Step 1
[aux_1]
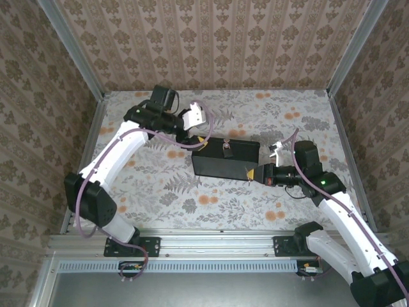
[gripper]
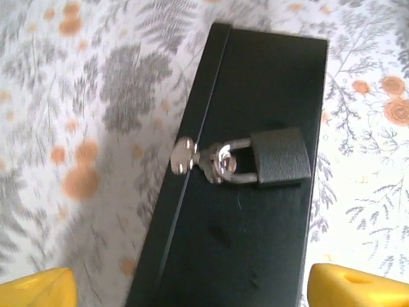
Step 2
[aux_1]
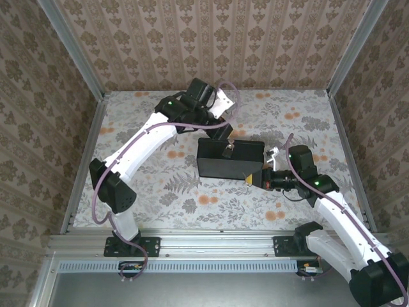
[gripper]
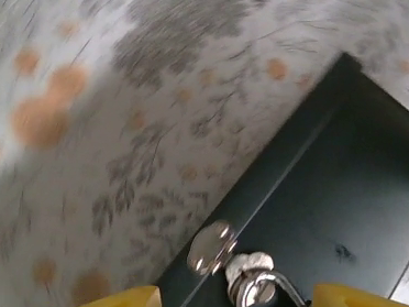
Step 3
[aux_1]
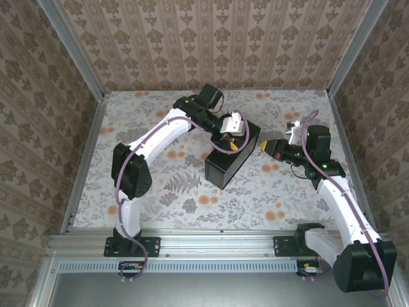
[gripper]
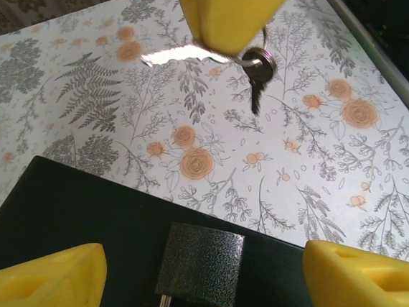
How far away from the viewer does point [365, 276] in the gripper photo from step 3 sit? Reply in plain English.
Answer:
6.8 centimetres.
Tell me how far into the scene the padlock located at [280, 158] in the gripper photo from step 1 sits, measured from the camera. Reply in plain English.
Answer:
About 17.8 centimetres from the camera.
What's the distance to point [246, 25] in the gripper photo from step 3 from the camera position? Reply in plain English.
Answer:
That's 9.7 centimetres.
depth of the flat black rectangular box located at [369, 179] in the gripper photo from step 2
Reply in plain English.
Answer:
The depth is 19.5 centimetres.
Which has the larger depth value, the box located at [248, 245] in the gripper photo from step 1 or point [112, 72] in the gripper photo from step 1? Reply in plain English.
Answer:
I'd go with point [112, 72] in the gripper photo from step 1.
